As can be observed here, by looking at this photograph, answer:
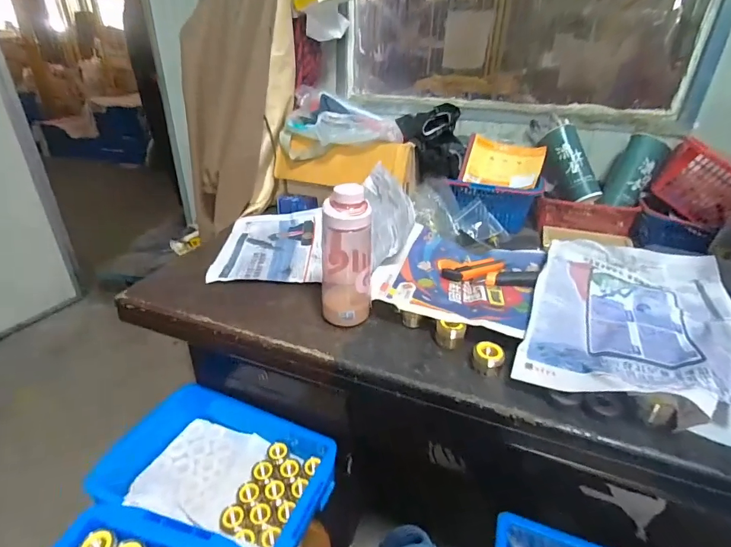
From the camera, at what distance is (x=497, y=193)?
2.924ft

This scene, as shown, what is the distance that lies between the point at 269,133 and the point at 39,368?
1669 millimetres

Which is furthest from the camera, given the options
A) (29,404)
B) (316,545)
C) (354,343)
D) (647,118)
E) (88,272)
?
(88,272)

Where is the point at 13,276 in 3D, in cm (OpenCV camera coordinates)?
(-154.2, 0.9, 171.0)

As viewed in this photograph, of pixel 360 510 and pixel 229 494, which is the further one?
pixel 360 510

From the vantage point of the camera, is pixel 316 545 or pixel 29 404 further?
pixel 29 404

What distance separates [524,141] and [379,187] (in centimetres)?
39.2

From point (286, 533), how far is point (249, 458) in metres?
0.21

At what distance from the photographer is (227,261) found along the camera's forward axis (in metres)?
0.78

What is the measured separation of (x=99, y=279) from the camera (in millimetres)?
2003

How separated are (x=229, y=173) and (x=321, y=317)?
536 millimetres

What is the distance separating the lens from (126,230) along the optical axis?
7.206 feet

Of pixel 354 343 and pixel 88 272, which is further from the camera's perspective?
pixel 88 272

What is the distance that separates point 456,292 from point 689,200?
52.5 cm

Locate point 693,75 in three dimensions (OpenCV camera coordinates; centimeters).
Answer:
(65.5, -40.0, 82.5)

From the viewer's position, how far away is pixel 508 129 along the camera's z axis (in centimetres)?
98.1

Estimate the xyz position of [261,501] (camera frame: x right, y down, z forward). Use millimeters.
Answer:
(-171, 369, 670)

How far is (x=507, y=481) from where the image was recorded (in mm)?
719

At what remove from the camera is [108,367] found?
2.00 meters

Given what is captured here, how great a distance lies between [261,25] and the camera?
2.904 feet

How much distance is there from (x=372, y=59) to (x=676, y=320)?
873mm

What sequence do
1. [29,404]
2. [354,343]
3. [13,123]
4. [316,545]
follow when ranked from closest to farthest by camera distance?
[354,343] < [316,545] < [13,123] < [29,404]

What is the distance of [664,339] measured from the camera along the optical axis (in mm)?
577
